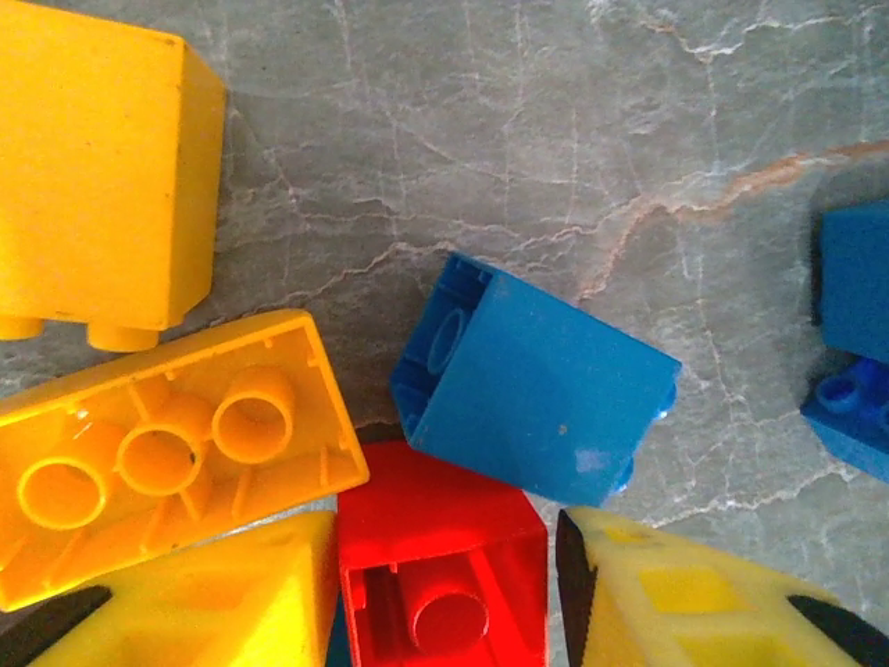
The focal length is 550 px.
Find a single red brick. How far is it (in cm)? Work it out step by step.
Position in the image: (442, 584)
Edges: (339, 554), (547, 554)
Span in pixels = 547 − 339 = 208 px
Real span ≈ 3.2 cm
Depth = focal length × real span ÷ span in pixels = 550 × 3.2 ÷ 208 = 8.5 cm
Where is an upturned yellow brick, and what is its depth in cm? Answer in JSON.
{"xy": [168, 443], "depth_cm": 9.2}
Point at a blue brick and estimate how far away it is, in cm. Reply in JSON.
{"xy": [534, 382], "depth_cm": 8.8}
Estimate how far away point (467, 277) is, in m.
0.100
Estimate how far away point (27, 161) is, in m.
0.068
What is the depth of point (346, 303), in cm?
11.1
